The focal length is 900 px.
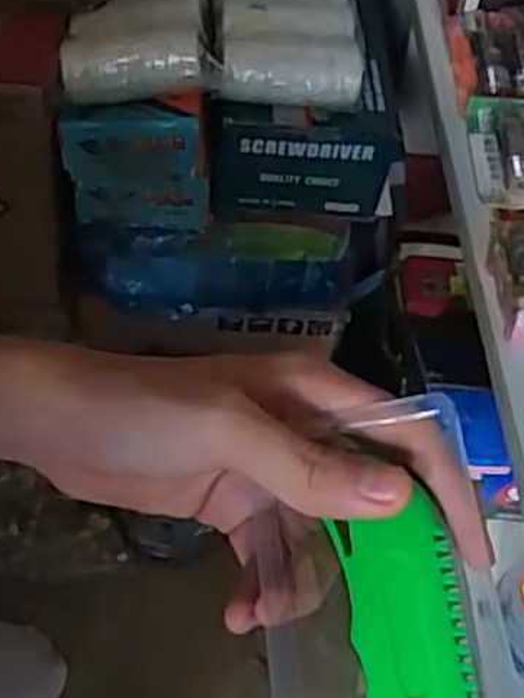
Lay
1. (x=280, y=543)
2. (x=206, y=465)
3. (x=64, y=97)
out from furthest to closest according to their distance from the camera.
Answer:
(x=64, y=97) → (x=280, y=543) → (x=206, y=465)

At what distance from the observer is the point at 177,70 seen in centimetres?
55.7

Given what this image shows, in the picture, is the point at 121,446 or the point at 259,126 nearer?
the point at 121,446

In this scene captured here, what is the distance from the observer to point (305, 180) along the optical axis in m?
0.61

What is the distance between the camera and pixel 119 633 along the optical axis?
765 millimetres

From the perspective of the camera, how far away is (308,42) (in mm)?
575

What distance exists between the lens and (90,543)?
0.76 m

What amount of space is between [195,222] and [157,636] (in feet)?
1.18

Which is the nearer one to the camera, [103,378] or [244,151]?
[103,378]

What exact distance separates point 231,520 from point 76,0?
403mm

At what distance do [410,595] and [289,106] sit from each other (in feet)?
1.24

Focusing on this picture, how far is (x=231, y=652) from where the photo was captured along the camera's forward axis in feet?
2.53

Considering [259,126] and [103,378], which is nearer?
[103,378]

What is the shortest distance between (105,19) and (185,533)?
1.360ft

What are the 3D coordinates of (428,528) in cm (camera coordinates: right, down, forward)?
(4.9, 5.3, 28.5)

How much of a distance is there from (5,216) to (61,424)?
35.2 centimetres

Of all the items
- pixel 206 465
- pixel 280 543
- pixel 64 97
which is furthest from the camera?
pixel 64 97

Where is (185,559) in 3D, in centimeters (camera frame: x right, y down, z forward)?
(-6.8, 17.9, 79.2)

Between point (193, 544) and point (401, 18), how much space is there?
0.51 m

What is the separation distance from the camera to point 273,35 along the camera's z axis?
57.7cm

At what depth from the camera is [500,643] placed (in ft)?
0.91

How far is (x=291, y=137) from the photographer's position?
1.901ft

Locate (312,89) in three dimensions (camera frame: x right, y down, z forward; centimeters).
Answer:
(3.2, -16.7, 56.8)
